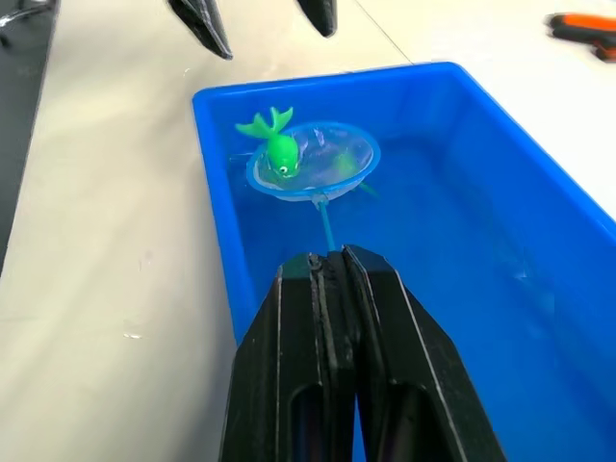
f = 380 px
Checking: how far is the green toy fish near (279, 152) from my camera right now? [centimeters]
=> 21.8
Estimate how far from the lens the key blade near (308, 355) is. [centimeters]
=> No key blade visible
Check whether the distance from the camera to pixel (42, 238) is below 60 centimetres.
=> Yes
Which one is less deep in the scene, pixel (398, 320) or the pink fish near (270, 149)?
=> Pink fish not found
